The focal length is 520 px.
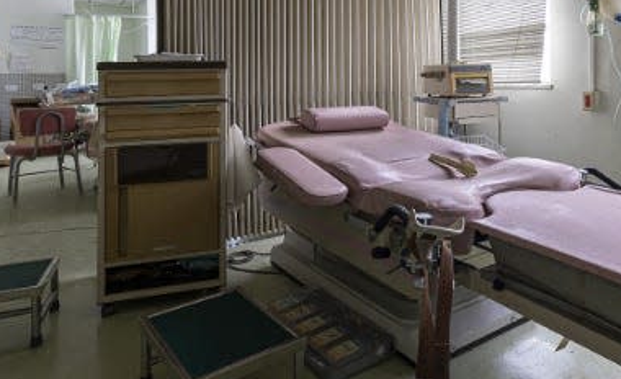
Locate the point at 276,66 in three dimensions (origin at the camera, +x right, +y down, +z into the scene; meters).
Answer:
(-0.20, -0.78, 3.24)

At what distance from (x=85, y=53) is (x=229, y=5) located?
23.3 feet

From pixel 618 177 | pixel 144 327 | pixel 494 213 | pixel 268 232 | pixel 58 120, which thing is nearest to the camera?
pixel 494 213

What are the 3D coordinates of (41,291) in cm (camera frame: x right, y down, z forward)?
(-102, 38, 222)

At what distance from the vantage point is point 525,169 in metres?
1.82

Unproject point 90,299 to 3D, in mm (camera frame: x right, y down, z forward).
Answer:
(-1004, 496, 2666)

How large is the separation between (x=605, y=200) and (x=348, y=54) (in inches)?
86.3

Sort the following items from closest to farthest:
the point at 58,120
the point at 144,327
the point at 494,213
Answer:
the point at 494,213 → the point at 144,327 → the point at 58,120

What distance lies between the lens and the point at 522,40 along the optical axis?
326cm

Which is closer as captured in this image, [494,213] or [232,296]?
[494,213]

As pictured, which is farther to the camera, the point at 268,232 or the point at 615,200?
the point at 268,232

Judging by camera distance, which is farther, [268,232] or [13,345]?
[268,232]

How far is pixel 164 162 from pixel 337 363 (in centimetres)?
121

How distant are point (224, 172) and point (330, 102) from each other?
3.77 feet

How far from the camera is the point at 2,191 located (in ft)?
16.6

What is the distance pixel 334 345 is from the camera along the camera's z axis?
80.1 inches

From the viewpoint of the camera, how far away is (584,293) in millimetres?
1197

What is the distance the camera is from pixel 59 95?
7.21 meters

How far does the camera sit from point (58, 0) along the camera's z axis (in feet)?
30.1

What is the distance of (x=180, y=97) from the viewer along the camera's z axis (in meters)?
2.41

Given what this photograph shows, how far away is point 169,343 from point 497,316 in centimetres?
122

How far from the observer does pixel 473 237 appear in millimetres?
1488

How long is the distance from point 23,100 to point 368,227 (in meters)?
6.64
